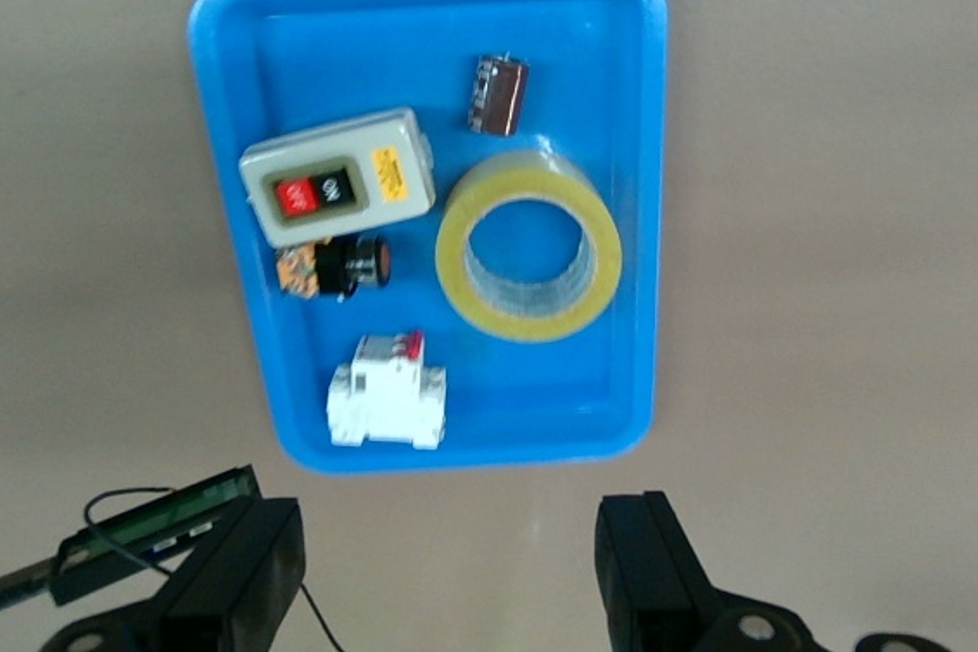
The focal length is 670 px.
- Determine whether the blue tray seen at (x=301, y=45) is within 200 millimetres of the end-effector fingertips. Return a boolean.
- false
- How far forward of the tool tip is the tape seen at (x=543, y=312), along the tool axis? No need to be exact. Write numbers in words.
- two hundred fifty-four millimetres
- Is the pointing axis of your fingers within 28 millimetres of the tape seen at (x=543, y=312)? Return a boolean.
- false
